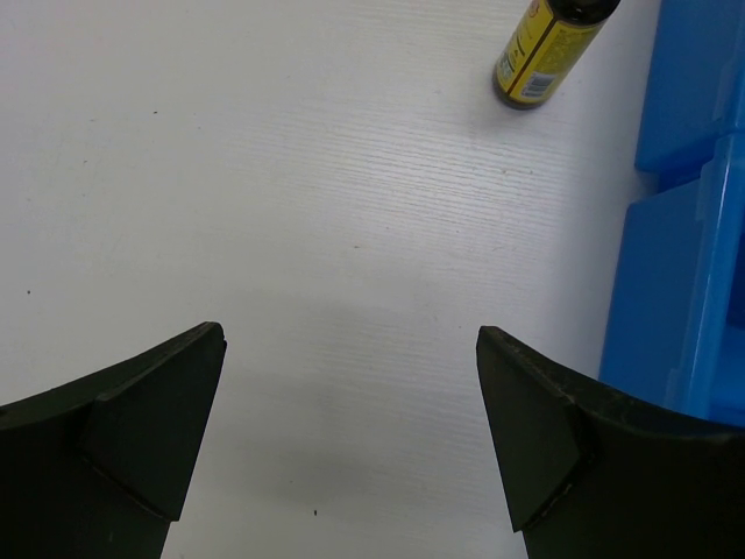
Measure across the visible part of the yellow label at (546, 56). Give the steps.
Actual size: about 3.8 cm
Edge pixels: (512, 36), (569, 69)
Size in pixels = sqrt((569 - 512)^2 + (69 - 36)^2) = 66 px
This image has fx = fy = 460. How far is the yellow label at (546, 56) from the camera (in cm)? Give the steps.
Depth = focal length * actual size / size in pixels = 460 * 3.8 / 66 = 26.5 cm
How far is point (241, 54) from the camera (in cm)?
33.3
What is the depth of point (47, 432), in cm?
7.0
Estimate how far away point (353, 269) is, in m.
0.327
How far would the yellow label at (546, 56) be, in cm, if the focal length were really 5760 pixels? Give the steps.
Depth = focal length * actual size / size in pixels = 5760 * 3.8 / 66 = 331.6 cm
